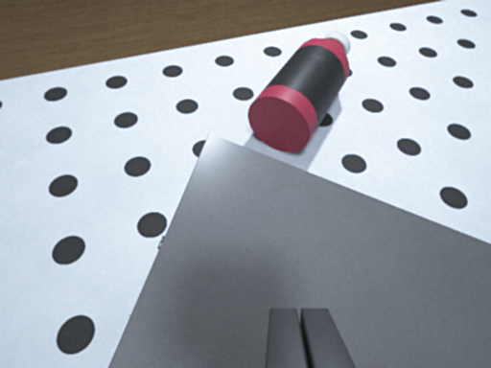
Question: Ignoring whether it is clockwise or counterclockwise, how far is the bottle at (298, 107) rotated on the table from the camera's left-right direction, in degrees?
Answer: 60°.

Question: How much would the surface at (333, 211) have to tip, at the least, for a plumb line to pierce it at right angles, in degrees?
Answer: 15°.

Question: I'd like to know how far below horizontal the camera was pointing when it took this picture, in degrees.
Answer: 55°.

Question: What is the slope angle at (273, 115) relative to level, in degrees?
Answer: 90°.

